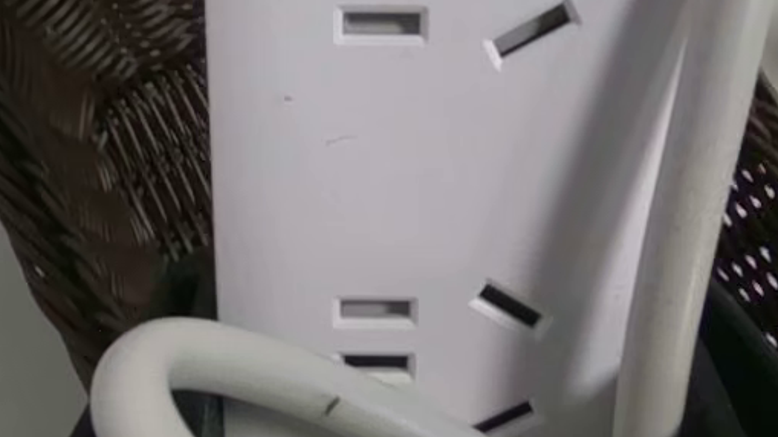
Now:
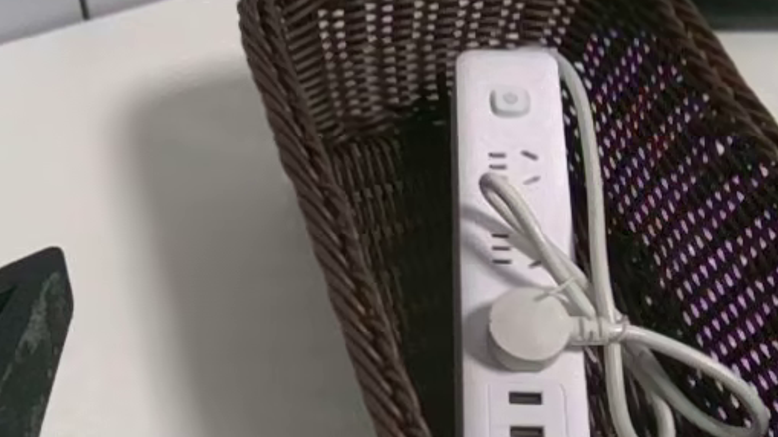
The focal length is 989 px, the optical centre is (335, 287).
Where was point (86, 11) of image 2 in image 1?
out of view
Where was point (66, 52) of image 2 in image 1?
out of view
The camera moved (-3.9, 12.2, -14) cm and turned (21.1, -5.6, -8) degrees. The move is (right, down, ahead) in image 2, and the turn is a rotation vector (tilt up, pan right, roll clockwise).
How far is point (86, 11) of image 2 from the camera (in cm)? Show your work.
Same point in image 1: out of view, so can't triangulate
Depth ≈ 56.2 cm
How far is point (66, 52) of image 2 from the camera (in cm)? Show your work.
Same point in image 1: out of view, so can't triangulate
Depth ≈ 54.9 cm
